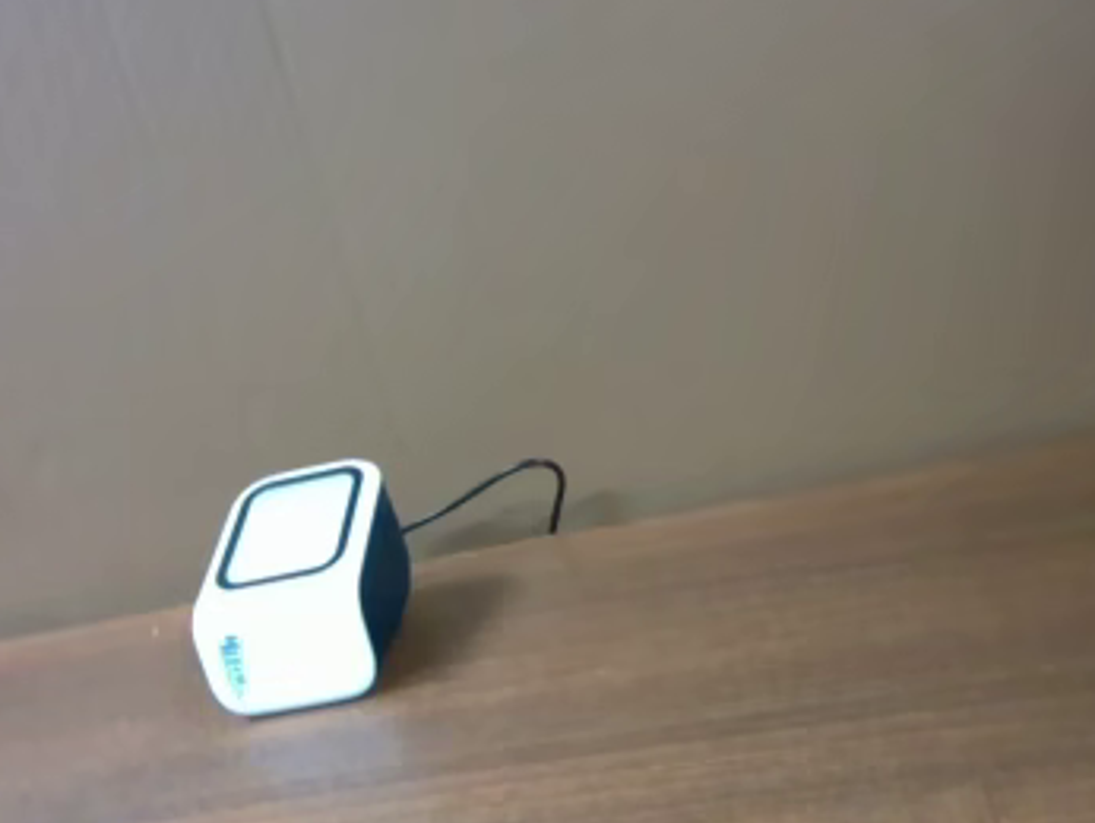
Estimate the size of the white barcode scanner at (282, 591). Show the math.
True size ≈ 11.2 cm
Edges: (194, 607), (409, 568)
Apparent size = √((409 - 194)² + (607 - 568)²) = 219 px
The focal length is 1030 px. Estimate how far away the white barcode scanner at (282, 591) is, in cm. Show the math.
Depth = focal length · true size / apparent size = 1030 · 11.2 / 219 = 52.7 cm
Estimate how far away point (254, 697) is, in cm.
51.8
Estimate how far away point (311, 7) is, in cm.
54.1
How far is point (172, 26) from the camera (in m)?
0.548
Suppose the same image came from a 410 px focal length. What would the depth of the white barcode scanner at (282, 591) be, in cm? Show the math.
Depth = focal length · true size / apparent size = 410 · 11.2 / 219 = 21.0 cm
